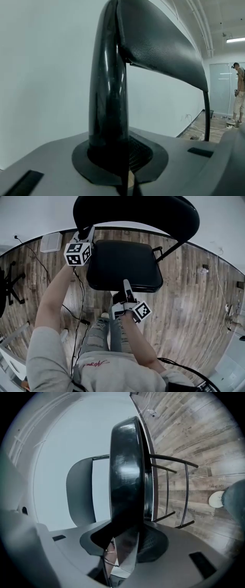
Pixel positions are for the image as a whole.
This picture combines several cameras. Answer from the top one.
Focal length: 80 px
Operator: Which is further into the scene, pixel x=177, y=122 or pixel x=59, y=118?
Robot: pixel x=177, y=122
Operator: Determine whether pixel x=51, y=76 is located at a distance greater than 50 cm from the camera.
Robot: no
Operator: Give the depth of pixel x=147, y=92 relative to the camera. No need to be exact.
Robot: 56 cm
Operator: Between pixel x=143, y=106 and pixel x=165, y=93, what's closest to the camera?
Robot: pixel x=143, y=106
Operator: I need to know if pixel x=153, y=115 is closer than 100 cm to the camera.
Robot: yes
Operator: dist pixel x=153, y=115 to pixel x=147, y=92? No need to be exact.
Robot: 20 cm
